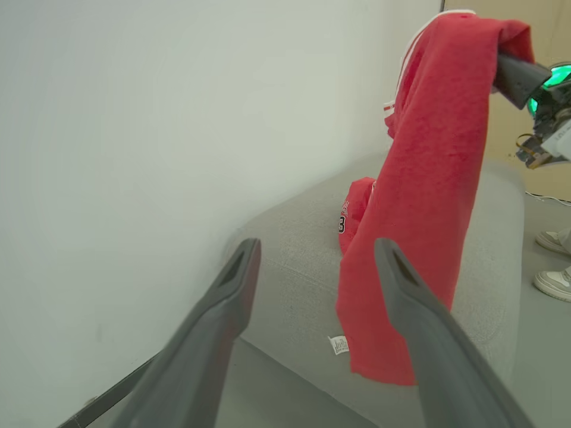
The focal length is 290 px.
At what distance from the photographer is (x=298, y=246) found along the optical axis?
542 mm

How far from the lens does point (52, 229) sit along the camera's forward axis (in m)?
0.47

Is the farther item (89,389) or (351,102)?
(351,102)

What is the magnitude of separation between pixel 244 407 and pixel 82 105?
630 millimetres

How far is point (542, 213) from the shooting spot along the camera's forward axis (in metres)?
1.31

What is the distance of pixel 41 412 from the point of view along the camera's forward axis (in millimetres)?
543

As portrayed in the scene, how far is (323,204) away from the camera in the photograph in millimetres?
671

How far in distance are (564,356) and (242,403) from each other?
81.3 centimetres

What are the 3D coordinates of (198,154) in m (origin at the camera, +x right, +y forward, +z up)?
(-0.176, 0.625, 0.122)

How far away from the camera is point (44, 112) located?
42.0 centimetres

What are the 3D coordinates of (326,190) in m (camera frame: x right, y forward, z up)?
(0.108, 0.748, 0.060)

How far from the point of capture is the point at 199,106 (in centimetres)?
58.8

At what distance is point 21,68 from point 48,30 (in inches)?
2.36

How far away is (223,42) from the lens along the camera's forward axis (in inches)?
22.61

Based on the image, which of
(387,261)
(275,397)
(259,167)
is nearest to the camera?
(387,261)

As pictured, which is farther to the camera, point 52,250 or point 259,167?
point 259,167

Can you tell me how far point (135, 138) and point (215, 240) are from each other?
299 mm

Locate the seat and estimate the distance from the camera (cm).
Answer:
(300, 238), 56.1 cm
